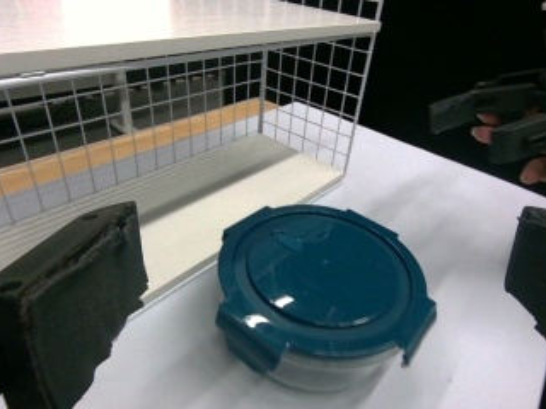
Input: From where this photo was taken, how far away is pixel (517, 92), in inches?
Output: 11.3 in.
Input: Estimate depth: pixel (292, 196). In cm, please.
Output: 43.0 cm.
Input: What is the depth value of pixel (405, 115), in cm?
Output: 78.8 cm.
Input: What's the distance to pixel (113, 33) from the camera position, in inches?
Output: 8.4 in.
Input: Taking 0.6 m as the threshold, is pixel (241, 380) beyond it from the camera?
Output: No.
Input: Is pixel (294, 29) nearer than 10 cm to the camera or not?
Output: No.
